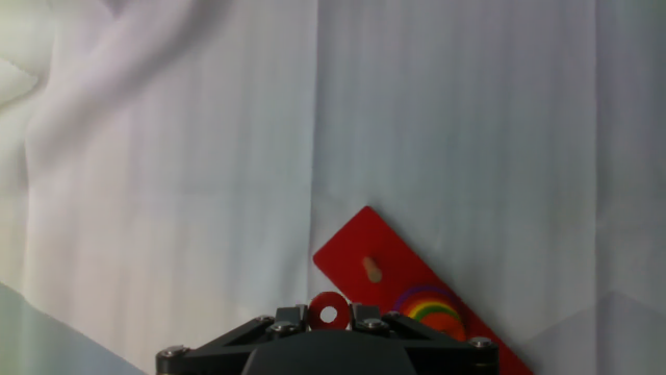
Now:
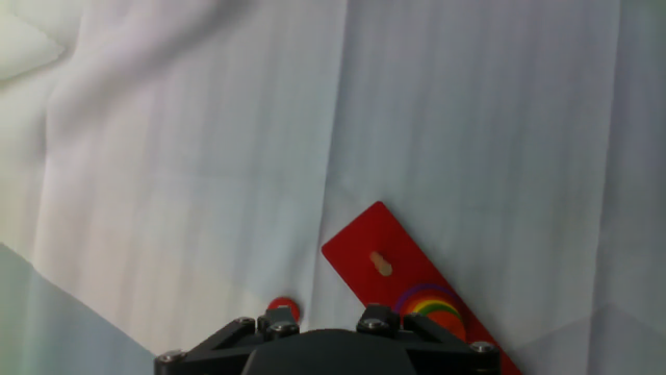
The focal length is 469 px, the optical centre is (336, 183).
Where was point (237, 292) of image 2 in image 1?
[225, 315]
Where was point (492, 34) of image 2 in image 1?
out of view
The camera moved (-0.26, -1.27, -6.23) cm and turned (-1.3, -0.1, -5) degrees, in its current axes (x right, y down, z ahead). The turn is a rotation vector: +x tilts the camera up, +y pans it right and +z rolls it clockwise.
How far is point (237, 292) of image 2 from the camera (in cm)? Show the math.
In image 1: (225, 315)
Lens distortion: small
With the camera's turn undone = (225, 315) rotated by (1.3, 0.1, 5) degrees = (216, 293)
Disparity in x = 216 - 237 = -21 px
Pixels from centre = 216 - 336 = -120 px
Depth = (focal length * move right - pixels from centre * move ahead) / disparity = (469 * (-0.26) - (-120) * (-6.23)) / (-21) = (-121.94 - 747.6) / (-21) = -869.54 / (-21) = 41.4 cm
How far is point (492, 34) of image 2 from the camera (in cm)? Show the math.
In image 1: out of view, so can't triangulate
Estimated depth ~ 42.6 cm
